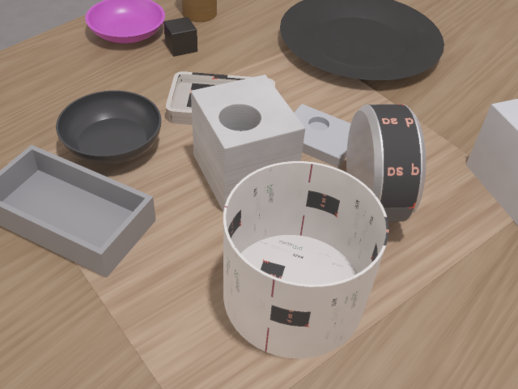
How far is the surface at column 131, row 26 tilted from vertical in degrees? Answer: 90
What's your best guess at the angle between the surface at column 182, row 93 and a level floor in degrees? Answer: 0
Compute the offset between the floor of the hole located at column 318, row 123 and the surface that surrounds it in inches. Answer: 0.2
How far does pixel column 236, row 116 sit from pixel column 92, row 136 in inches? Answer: 5.2
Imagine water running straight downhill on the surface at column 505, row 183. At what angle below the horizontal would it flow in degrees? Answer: 90
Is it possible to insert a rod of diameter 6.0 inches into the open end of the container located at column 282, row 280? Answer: No.
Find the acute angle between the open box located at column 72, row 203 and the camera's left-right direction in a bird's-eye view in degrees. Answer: 27
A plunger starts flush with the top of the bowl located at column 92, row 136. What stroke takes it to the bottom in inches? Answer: 0.8
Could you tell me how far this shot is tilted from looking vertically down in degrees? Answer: 44
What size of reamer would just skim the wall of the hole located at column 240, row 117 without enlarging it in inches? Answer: 1.2
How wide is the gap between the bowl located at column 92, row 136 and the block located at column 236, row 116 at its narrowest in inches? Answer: 1.1
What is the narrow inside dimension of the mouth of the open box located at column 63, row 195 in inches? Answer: 2.0
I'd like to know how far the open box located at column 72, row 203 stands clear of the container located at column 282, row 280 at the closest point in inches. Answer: 2.7
